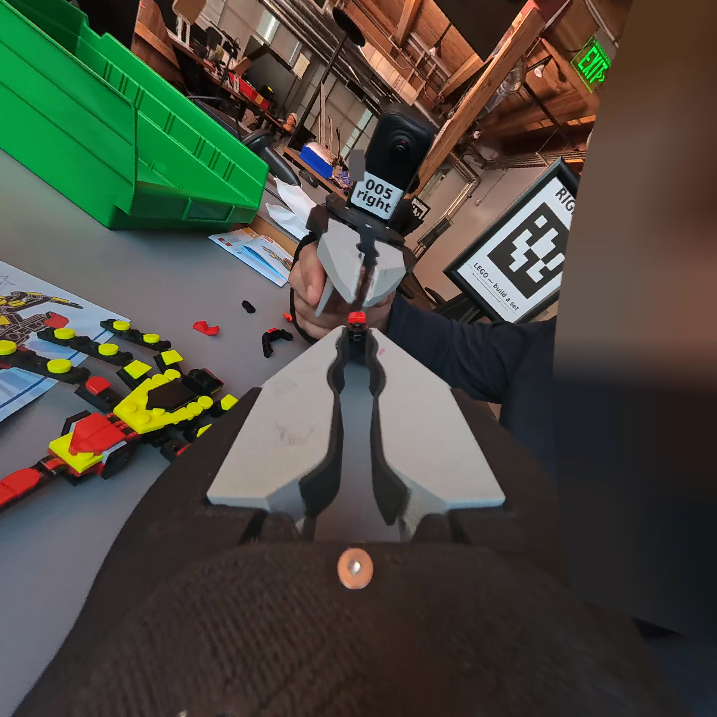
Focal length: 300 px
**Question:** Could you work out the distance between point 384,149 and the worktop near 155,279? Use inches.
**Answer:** 8.5 in

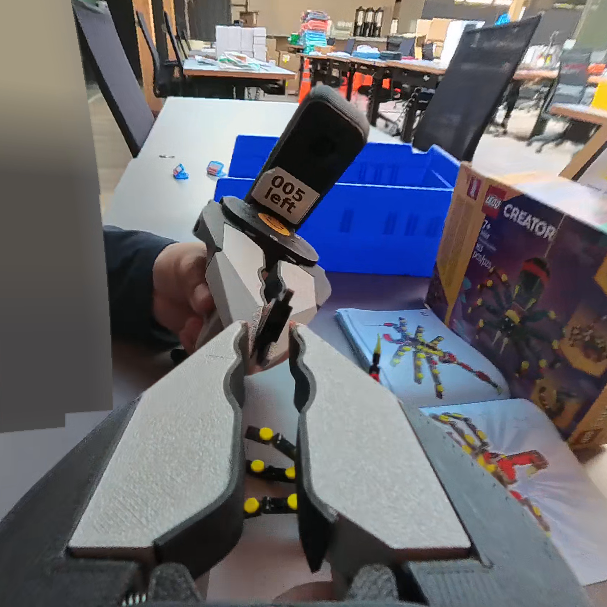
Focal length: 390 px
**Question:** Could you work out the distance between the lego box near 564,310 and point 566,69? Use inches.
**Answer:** 234.0 in

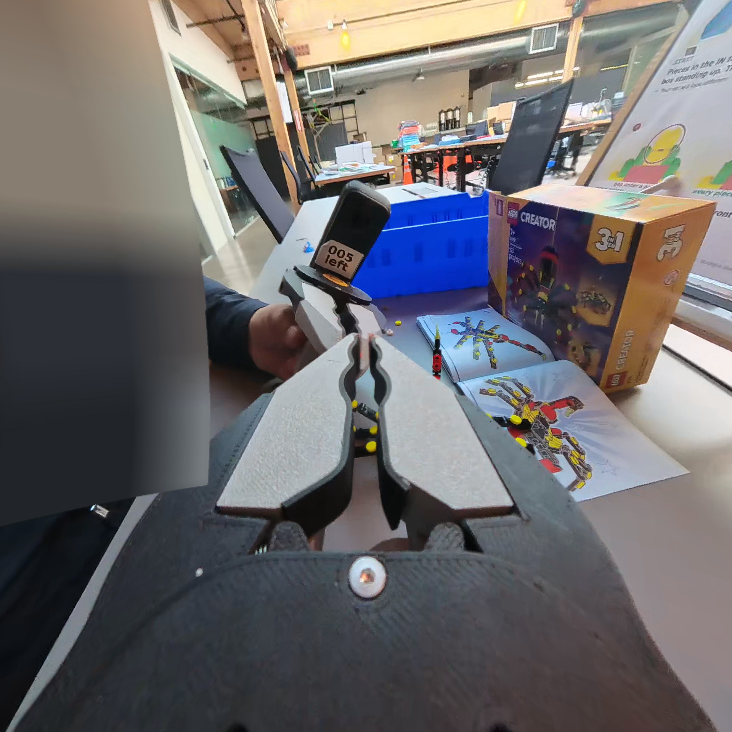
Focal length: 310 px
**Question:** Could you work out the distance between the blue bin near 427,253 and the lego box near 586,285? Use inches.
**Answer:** 9.4 in

